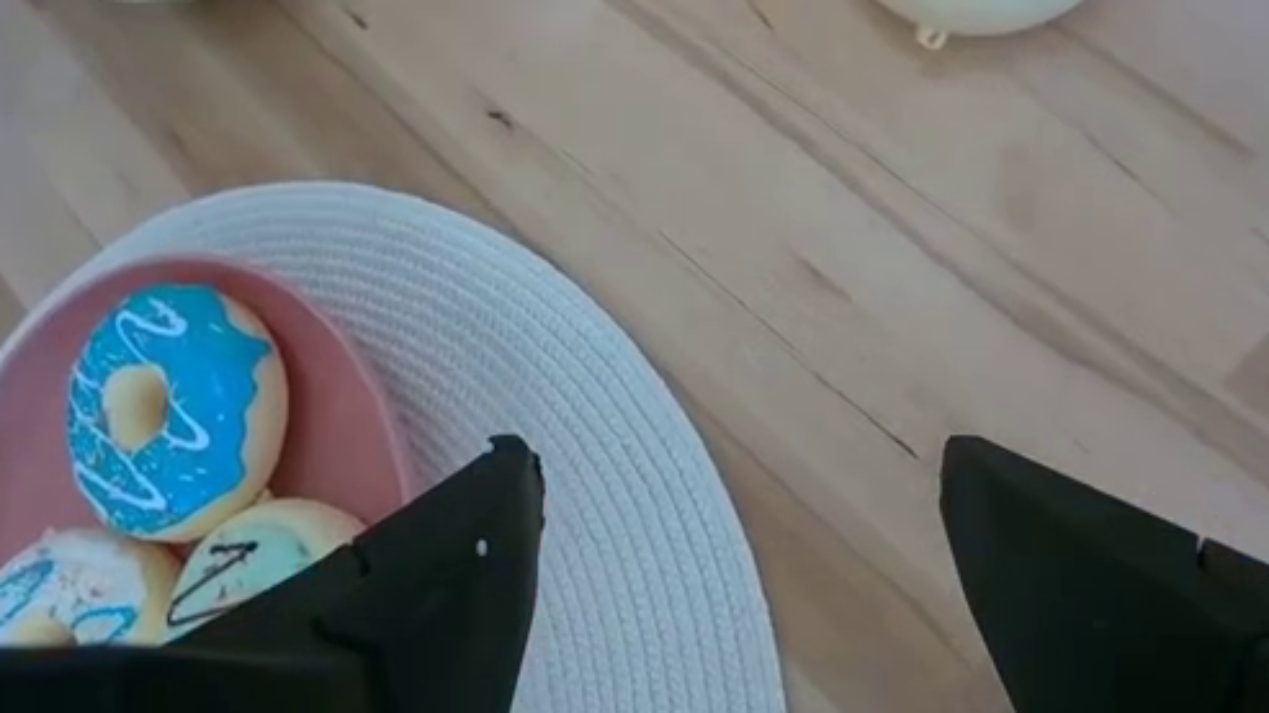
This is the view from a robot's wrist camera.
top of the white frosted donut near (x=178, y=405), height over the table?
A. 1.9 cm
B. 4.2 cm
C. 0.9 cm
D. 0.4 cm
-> B
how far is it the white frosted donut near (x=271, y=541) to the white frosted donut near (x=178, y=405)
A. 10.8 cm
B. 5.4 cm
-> B
